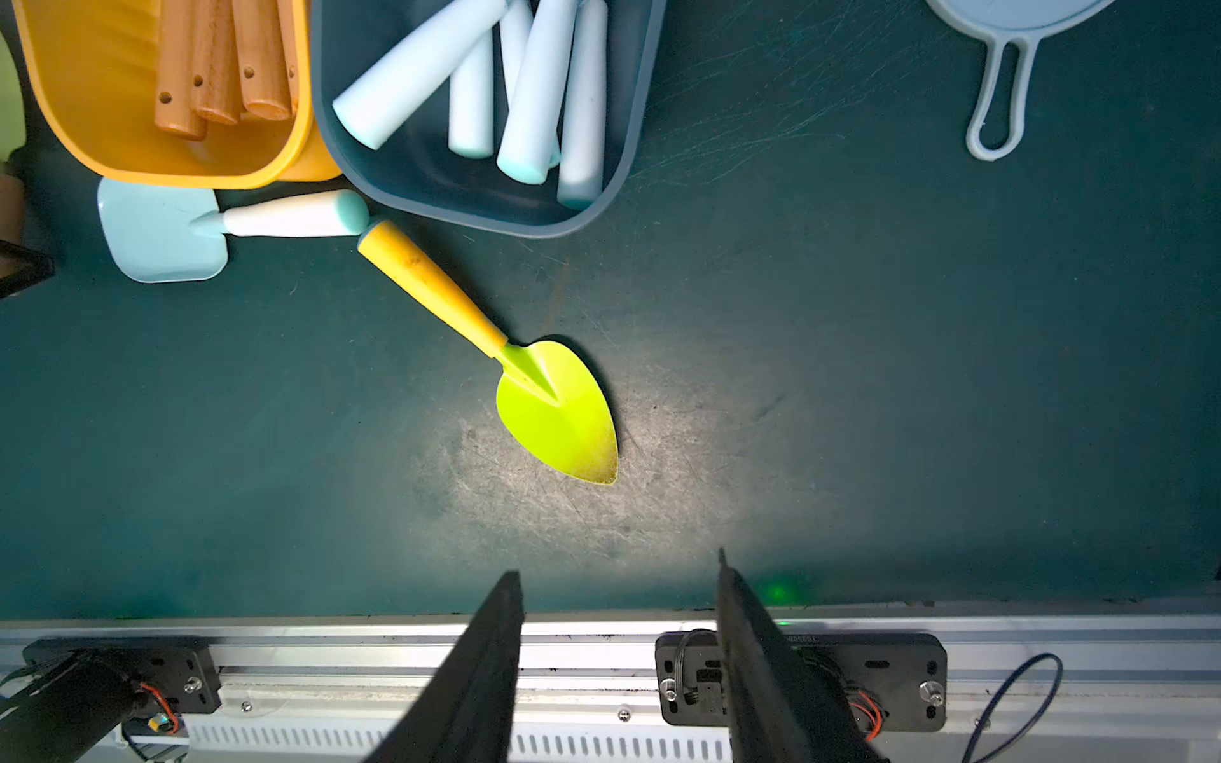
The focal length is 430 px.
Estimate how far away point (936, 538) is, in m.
0.290
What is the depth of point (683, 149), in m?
0.258
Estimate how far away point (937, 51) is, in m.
0.233
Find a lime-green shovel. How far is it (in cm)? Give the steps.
Position in the image: (553, 409)
Edge pixels: (434, 262), (614, 479)
Span in pixels = sqrt((614 - 434)**2 + (479 - 262)**2) = 282 px
True span ~ 17.8 cm
Distance from the camera = focal length * true span / span in pixels = 430 * 17.8 / 282 = 27.1 cm
